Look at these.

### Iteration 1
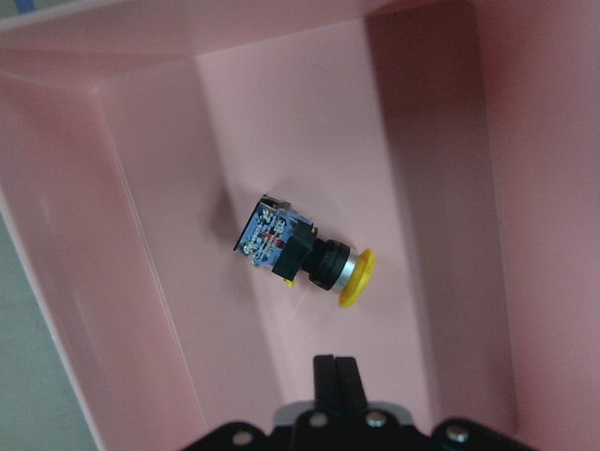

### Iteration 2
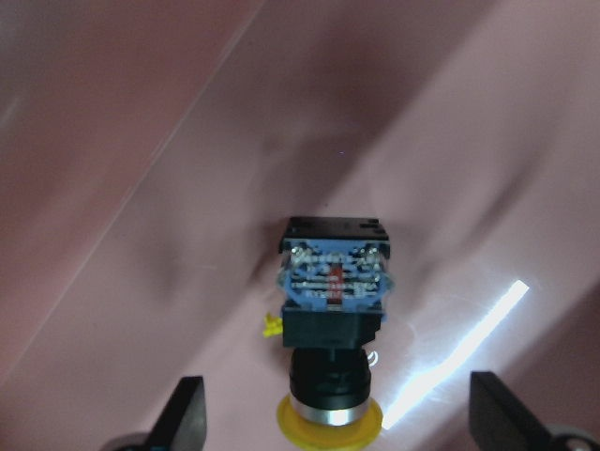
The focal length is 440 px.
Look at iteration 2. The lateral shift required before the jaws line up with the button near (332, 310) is 0.002m to the left.
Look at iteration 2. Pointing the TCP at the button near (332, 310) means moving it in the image up.
